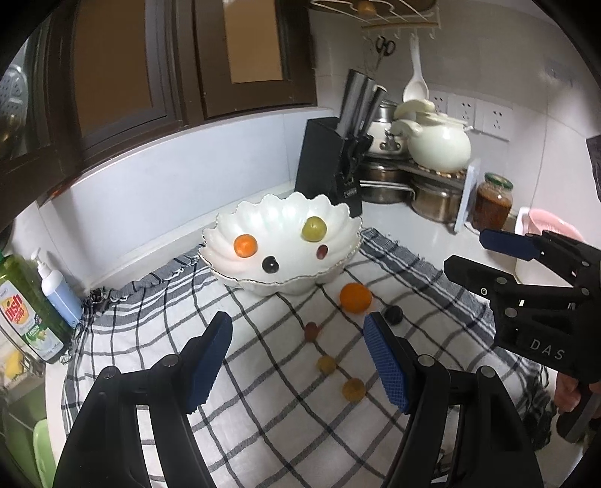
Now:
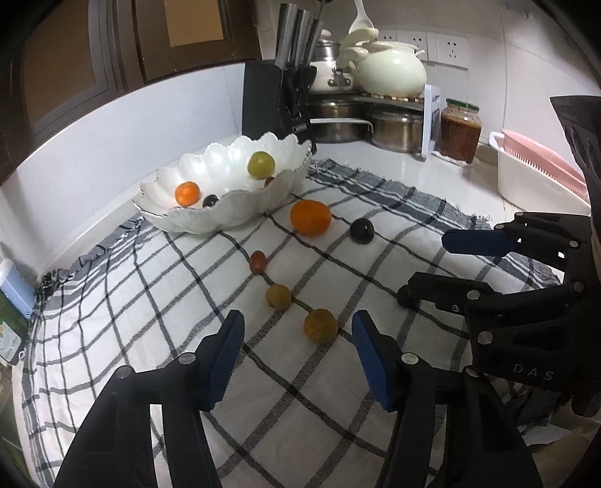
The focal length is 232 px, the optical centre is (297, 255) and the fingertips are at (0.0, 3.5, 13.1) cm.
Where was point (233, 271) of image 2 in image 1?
[289, 334]
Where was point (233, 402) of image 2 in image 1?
[286, 433]
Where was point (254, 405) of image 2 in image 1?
[301, 437]
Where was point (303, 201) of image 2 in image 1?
[352, 283]
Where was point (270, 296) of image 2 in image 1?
[320, 363]
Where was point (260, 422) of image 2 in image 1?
[304, 448]
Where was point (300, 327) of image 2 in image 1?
[339, 388]
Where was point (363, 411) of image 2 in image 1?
[373, 447]
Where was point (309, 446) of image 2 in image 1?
[335, 468]
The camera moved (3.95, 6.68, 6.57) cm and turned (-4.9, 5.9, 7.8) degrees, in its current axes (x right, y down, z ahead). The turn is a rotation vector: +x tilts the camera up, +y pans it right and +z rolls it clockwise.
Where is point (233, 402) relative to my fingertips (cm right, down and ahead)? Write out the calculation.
In image 1: (286, 433)
Lens distortion: too large to triangulate
Depth ≈ 13.9 cm
Right of the camera ≈ -4.7 cm
Down from the camera ≈ 10.7 cm
From the fingertips = (right, down, depth) − fingertips = (-4.7, 10.7, 13.9) − (0.0, 3.5, 13.1) = (-4.7, 7.2, 0.8) cm
Between the fingers? no
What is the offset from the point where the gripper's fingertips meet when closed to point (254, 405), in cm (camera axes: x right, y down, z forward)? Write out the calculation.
In image 1: (301, 437)
Lens distortion: too large to triangulate
Depth ≈ 13.7 cm
Right of the camera ≈ -3.1 cm
Down from the camera ≈ 10.6 cm
From the fingertips = (right, down, depth) − fingertips = (-3.1, 10.6, 13.7) − (0.0, 3.5, 13.1) = (-3.1, 7.1, 0.6) cm
Between the fingers? no
